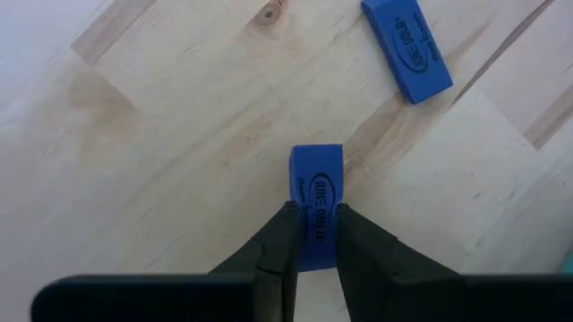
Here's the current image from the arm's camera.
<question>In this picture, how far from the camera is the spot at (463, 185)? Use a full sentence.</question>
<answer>The distance from the camera to the spot at (463, 185) comes out to 12.9 centimetres.</answer>
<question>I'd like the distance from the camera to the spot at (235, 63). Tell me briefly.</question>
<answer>The depth at the spot at (235, 63) is 12.0 centimetres.</answer>
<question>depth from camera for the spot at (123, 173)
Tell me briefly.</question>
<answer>The depth at the spot at (123, 173) is 11.9 centimetres.</answer>
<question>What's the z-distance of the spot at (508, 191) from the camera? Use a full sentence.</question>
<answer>The spot at (508, 191) has a depth from the camera of 13.1 centimetres.</answer>
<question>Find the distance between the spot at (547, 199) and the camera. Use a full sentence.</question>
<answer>Along the camera's viewing axis, the spot at (547, 199) is 13.2 centimetres out.</answer>
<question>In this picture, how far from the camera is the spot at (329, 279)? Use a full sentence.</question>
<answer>The distance from the camera to the spot at (329, 279) is 12.6 centimetres.</answer>
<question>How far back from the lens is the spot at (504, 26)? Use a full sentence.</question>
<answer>The camera sees the spot at (504, 26) at a depth of 12.8 centimetres.</answer>
